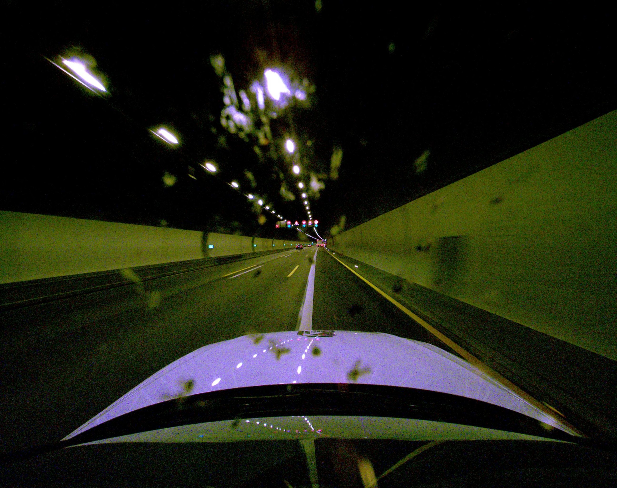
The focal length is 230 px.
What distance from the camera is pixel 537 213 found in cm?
390

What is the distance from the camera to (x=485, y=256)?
5.09 meters

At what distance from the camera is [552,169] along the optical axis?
356cm

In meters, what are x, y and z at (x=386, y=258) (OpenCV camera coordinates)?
(3.83, 0.83, 12.03)

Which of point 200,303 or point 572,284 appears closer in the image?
point 572,284

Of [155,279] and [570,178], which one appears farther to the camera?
[155,279]

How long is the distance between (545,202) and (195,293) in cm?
840

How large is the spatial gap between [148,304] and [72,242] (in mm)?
11056

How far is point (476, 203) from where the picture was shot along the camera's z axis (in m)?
5.32

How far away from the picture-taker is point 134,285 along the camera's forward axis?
8630 mm

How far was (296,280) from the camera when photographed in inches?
376

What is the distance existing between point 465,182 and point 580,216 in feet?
8.21

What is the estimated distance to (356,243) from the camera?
22.2 metres

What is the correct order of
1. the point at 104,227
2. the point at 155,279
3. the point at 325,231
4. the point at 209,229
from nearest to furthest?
1. the point at 155,279
2. the point at 104,227
3. the point at 209,229
4. the point at 325,231

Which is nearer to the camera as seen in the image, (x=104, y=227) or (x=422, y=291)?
(x=422, y=291)

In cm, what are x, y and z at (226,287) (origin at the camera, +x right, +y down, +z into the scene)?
(-299, 154, 801)

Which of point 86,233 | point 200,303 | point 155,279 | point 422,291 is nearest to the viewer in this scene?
point 200,303

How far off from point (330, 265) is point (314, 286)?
8284 millimetres

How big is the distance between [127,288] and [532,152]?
11.4 m

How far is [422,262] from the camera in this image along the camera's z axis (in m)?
8.00

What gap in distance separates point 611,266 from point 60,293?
1188cm

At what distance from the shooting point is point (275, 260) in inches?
867

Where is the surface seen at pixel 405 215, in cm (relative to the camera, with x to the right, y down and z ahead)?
(381, -109, 946)
